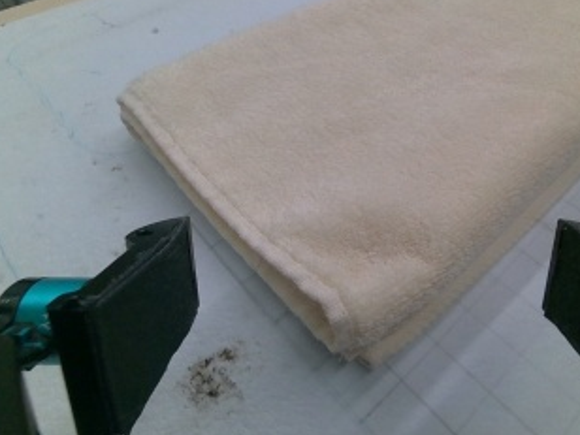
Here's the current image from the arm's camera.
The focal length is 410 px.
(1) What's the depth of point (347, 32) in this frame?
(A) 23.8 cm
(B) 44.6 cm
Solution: (A)
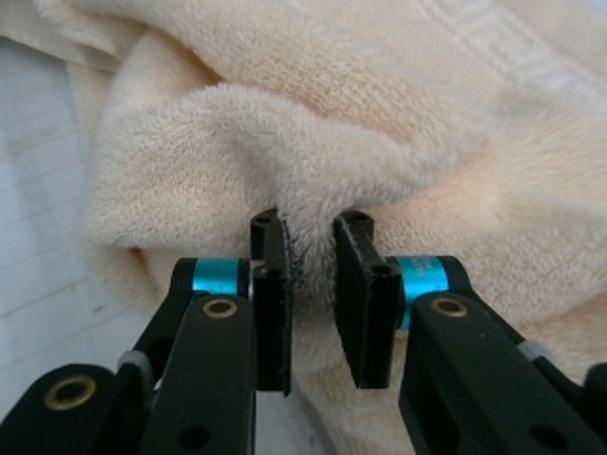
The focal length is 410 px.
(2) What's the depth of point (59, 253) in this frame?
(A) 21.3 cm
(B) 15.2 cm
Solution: (B)
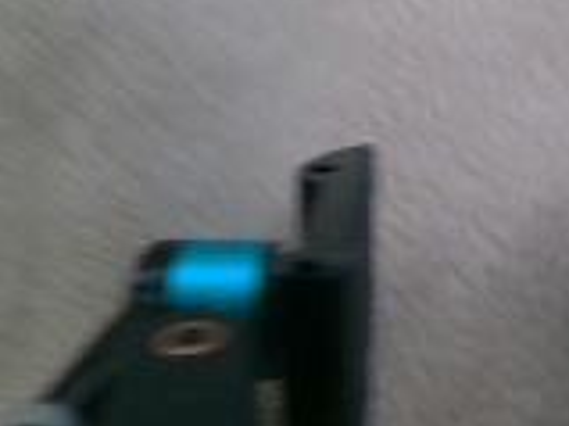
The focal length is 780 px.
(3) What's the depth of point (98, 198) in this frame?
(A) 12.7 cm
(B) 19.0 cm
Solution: (A)
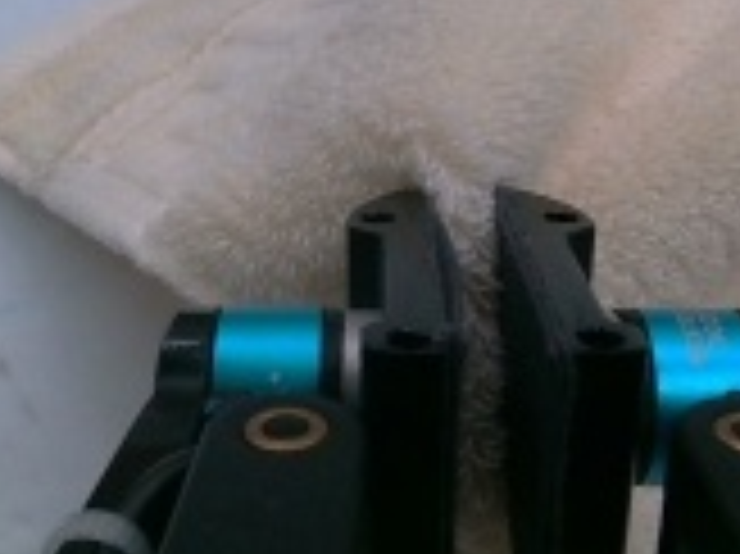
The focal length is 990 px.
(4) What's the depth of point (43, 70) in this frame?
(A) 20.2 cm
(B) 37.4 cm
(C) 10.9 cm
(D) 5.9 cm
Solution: (A)
